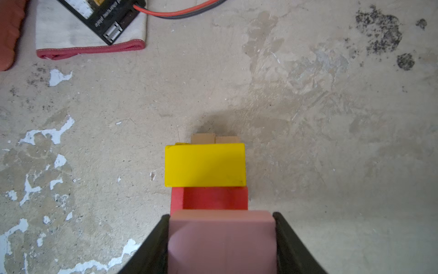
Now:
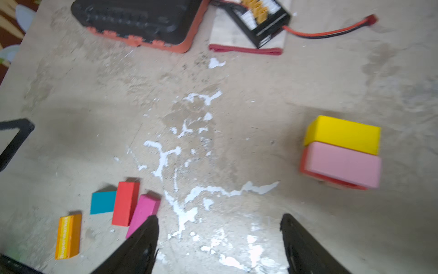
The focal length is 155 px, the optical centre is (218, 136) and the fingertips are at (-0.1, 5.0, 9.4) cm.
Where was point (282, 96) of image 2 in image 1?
[155, 106]
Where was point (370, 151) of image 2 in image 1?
[236, 184]
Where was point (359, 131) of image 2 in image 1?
[220, 157]
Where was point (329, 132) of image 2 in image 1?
[181, 170]
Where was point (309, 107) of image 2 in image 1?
[190, 115]
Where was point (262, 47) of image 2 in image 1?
[115, 41]
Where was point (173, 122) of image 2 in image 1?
[8, 182]
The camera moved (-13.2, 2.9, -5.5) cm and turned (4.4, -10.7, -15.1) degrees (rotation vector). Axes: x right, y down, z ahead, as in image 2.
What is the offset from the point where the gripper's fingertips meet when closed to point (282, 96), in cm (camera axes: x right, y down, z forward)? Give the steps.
In image 1: (155, 106)
Lens distortion: small
Corrected for the turn = (155, 106) rotated by (-4.4, 10.7, 15.1) degrees = (195, 109)
Disparity in x = 195 - 282 = -87 px
Pixels from centre = 195 - 218 = -23 px
Depth = (focal length * move right - pixels from centre * move ahead) / disparity = (155 * (-13.2) - (-23) * (-5.5)) / (-87) = (-2046 - 126.5) / (-87) = -2172.5 / (-87) = 25.0 cm
Right of the camera ~ 10.4 cm
Down from the camera ~ -6.1 cm
From the fingertips = (right, down, depth) - fingertips = (10.4, -6.1, 25.0) - (-0.1, 5.0, 9.4) = (10.5, -11.1, 15.6) cm
Between the fingers? no
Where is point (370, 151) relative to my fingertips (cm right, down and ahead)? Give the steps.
In image 1: (236, 184)
Lens distortion: small
Corrected for the turn = (236, 184) rotated by (-4.4, 10.7, 15.1) degrees = (251, 206)
Disparity in x = 251 - 370 = -119 px
Pixels from centre = 251 - 218 = 33 px
Depth = (focal length * move right - pixels from centre * move ahead) / disparity = (155 * (-13.2) - 33 * (-5.5)) / (-119) = (-2046 - (-181.5)) / (-119) = -1864.5 / (-119) = 15.7 cm
Right of the camera ~ 15.5 cm
Down from the camera ~ 1.4 cm
From the fingertips = (right, down, depth) - fingertips = (15.5, 1.4, 15.7) - (-0.1, 5.0, 9.4) = (15.6, -3.6, 6.3) cm
Between the fingers? no
